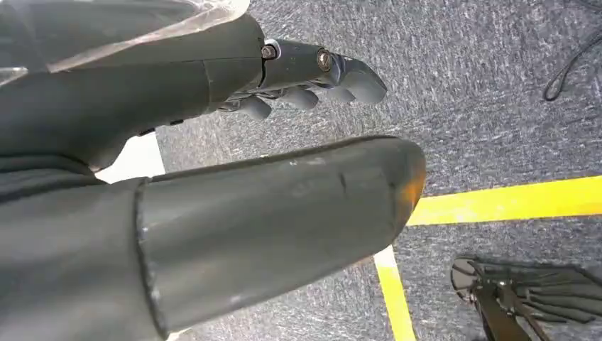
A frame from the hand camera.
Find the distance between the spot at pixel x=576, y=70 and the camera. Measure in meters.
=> 0.418
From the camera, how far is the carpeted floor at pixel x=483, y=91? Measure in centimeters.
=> 49.4
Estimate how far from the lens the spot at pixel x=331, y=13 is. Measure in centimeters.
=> 64.7
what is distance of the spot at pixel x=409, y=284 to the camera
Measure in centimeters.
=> 65.4
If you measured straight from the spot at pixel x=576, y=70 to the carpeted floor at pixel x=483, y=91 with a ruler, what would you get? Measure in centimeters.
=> 11.5
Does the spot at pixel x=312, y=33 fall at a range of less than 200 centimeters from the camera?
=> yes
